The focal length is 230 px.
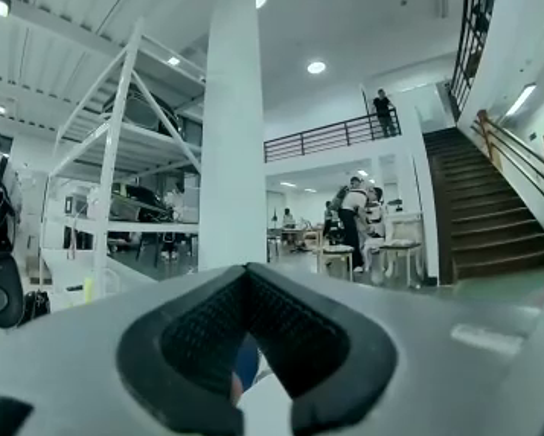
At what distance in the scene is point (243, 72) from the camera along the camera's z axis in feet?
3.41

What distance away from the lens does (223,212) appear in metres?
0.99

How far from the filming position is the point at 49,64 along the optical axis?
5.601 feet

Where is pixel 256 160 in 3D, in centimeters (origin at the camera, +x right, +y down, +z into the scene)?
(-7.2, -28.0, 111.5)

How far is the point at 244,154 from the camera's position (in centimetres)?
106.2

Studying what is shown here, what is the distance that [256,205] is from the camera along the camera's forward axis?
1115mm

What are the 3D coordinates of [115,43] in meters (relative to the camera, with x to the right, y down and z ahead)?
(-1.705, -1.832, 1.658)

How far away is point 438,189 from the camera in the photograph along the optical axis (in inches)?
96.12

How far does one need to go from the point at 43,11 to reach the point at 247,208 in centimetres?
268.1

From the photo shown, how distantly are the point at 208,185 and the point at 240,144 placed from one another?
0.25 meters

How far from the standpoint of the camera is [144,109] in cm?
90.2

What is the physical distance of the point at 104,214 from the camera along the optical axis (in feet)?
2.36

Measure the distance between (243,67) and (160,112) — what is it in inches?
20.00

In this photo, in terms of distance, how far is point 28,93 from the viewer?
2.11 meters

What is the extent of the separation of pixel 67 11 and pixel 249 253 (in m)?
2.73

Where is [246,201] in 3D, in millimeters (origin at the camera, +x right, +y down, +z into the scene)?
(-119, -72, 1069)
